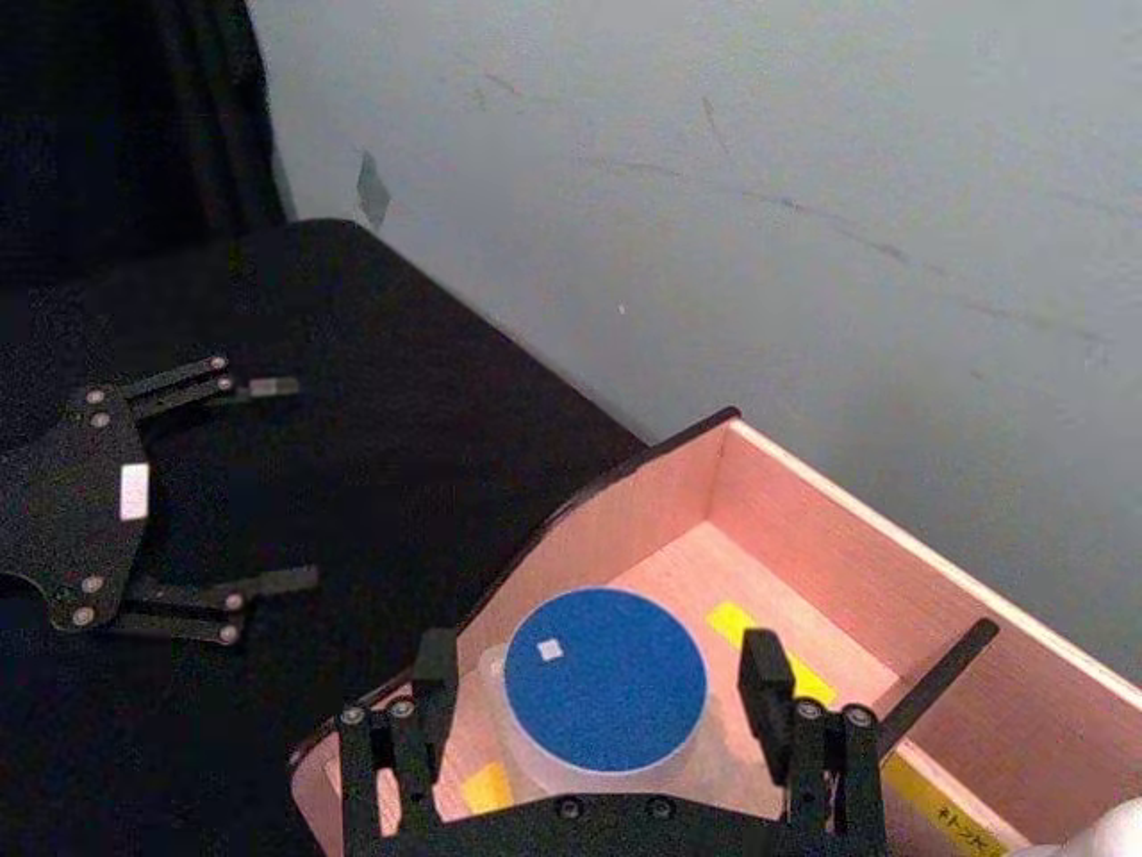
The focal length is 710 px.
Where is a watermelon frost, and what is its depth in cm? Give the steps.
Position in the image: (602, 679)
Edges: (505, 692), (707, 688)
Size in pixels = √((707 - 505)² + (692 - 688)²) = 202 px
Real size ≈ 5.0 cm
Distance from the camera = focal length × real size / size in pixels = 710 × 5.0 / 202 = 17.6 cm
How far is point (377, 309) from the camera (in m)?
0.58
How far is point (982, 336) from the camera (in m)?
0.27
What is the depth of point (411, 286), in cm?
61.1
